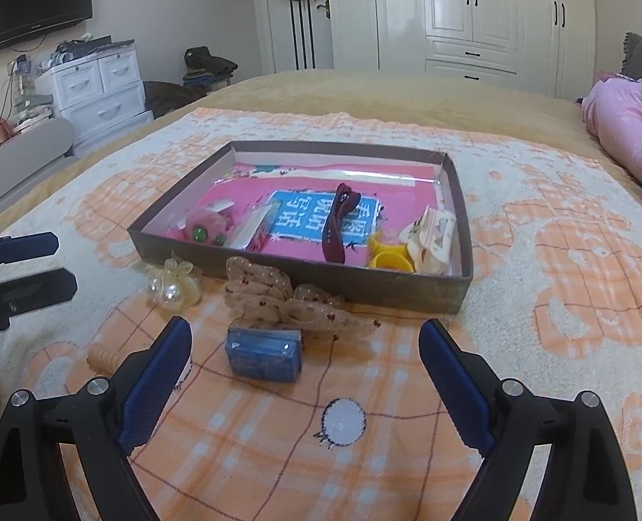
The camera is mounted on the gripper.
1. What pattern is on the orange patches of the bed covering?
The orange patches have a plaid pattern of crossing lines.
2. Which has more distance from the camera: the point at (367, 101) or the point at (173, 289)?
point at (367, 101)
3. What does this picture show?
A robot gripper faces a shallow box of hair accessories and other small items on a bed, with more small items lying in front of the box and white furniture in the background.
4. In terms of distance from the camera, by what margin does the maroon hair clip at (333, 236) exceed the point at (263, 354) (mm)? No need to be exact.
88
